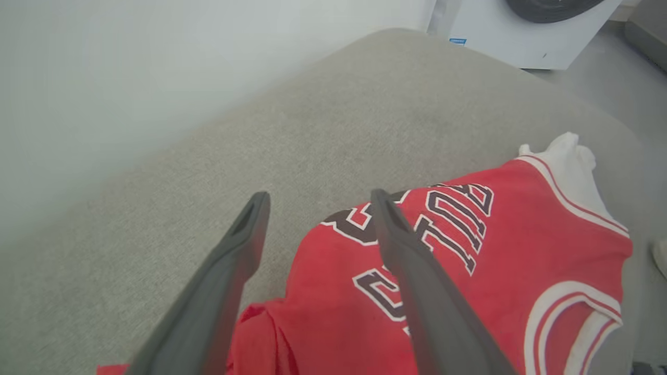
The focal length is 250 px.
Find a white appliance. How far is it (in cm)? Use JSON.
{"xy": [526, 32], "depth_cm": 94.5}
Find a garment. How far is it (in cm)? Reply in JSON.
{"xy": [469, 260], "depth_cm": 20.4}
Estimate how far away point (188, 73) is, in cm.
43.6
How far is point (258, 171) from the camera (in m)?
0.281
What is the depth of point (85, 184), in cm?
40.2
